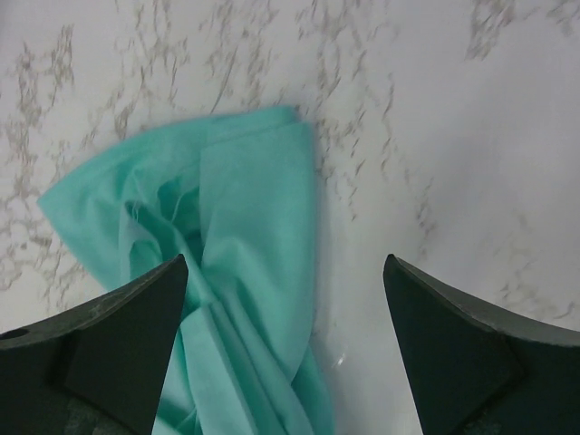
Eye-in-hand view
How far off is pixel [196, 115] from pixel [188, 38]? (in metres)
0.058 metres
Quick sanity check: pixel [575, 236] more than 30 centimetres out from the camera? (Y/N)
N
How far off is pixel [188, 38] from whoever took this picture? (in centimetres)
26.5 centimetres
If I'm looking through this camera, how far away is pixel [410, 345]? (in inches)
4.8 inches
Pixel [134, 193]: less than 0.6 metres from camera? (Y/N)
Y
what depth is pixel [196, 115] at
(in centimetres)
26.8 centimetres
